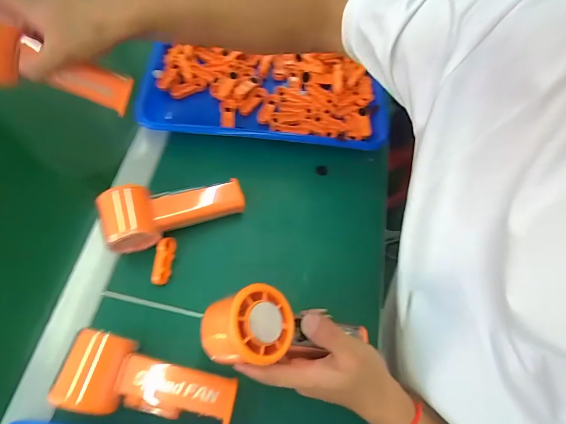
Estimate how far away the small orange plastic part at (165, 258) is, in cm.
36.3
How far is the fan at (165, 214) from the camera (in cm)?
37.2
